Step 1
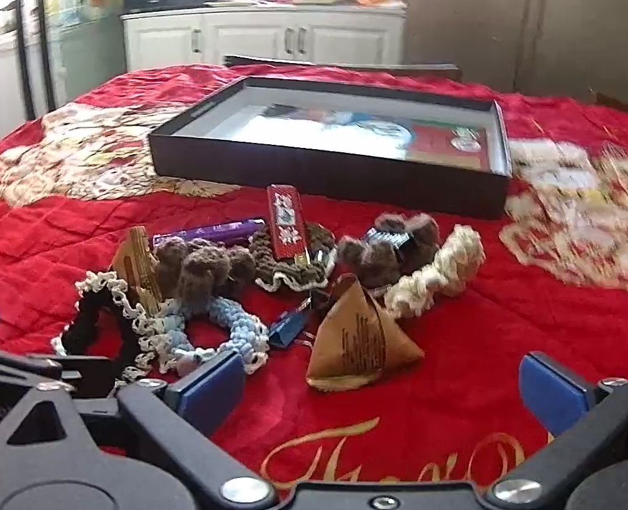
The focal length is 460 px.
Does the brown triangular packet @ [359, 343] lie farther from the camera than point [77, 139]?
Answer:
no
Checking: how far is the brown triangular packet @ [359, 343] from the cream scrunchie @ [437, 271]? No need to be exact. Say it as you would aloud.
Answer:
six centimetres
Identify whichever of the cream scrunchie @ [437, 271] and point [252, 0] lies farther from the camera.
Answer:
point [252, 0]
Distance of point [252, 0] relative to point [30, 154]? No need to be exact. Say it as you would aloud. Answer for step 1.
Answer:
one hundred sixty-nine centimetres
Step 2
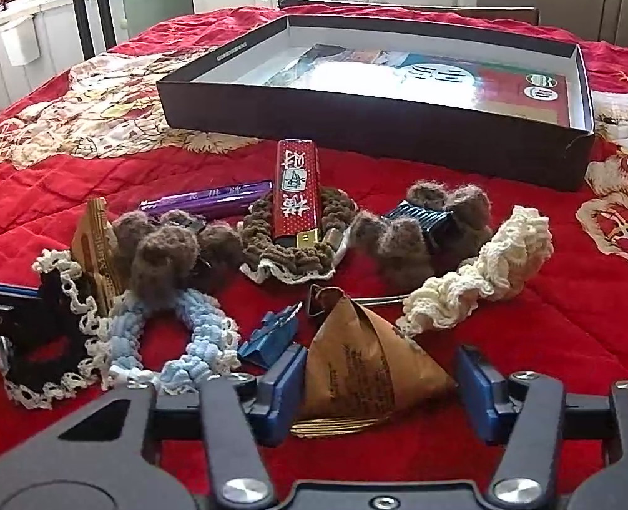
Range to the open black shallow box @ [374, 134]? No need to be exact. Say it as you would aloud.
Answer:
twenty-eight centimetres
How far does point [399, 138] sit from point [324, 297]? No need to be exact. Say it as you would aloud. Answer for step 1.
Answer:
twenty-seven centimetres
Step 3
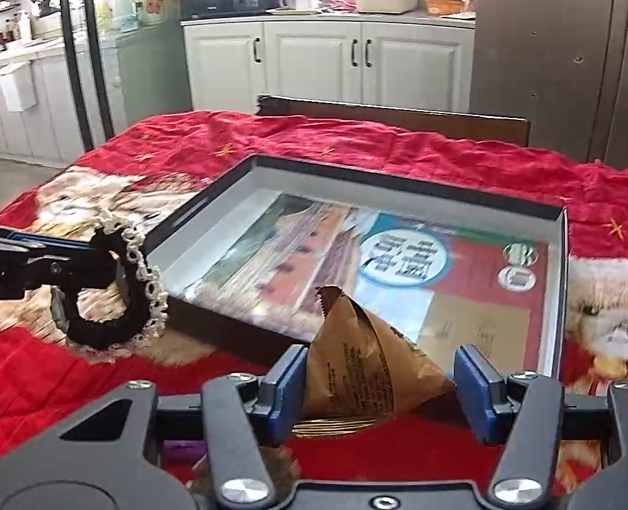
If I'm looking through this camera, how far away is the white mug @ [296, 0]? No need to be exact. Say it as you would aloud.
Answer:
one hundred seventy-nine centimetres
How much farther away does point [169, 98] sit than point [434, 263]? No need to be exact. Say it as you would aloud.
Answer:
one hundred eighty-six centimetres
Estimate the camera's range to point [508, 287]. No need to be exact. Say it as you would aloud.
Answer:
thirty-three centimetres
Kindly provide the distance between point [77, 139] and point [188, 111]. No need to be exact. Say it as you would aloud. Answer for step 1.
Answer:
seventeen centimetres
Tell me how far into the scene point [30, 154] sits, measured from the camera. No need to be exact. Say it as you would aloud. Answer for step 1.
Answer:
forty-eight centimetres
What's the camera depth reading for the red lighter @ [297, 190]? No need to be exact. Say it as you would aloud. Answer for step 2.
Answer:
twenty-four centimetres
